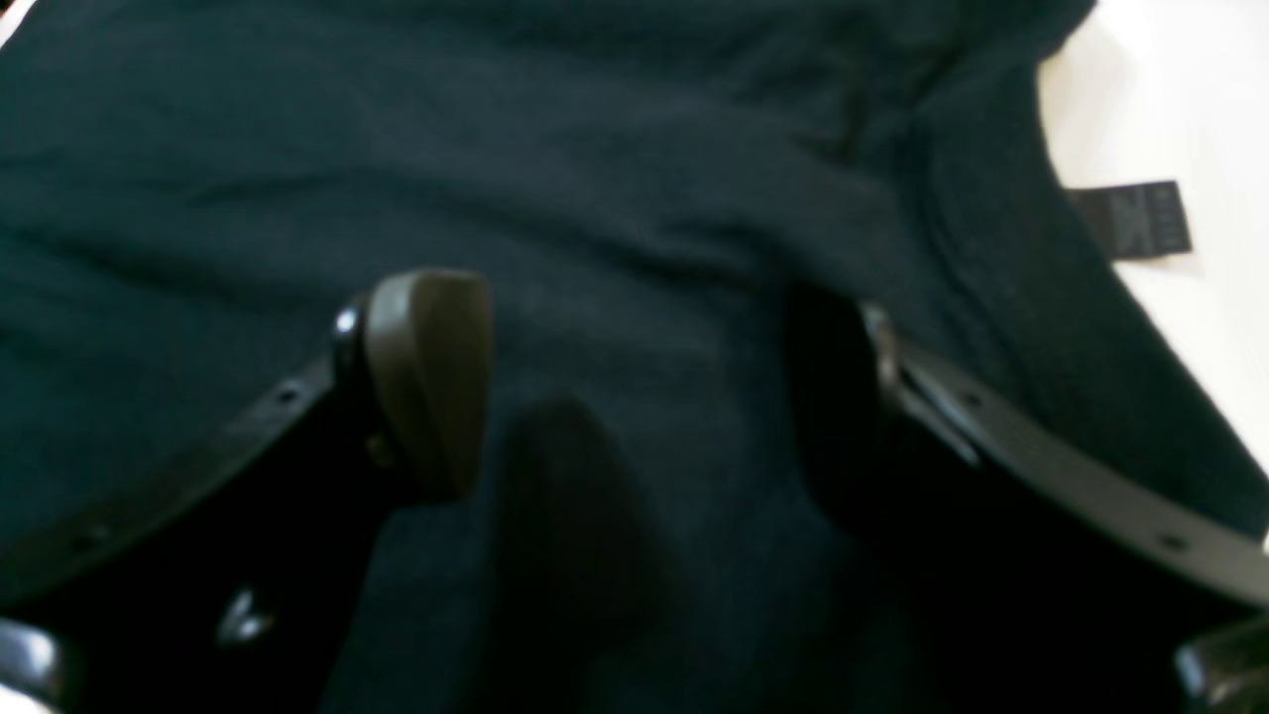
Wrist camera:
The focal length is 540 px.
**Question:** how wide would u say the small dark tag is
A rough figure will do.
**Answer:** 1 inch

**Question:** How far into the scene is the small dark tag, counting from the camera? A rough figure will do.
**Answer:** 5 inches

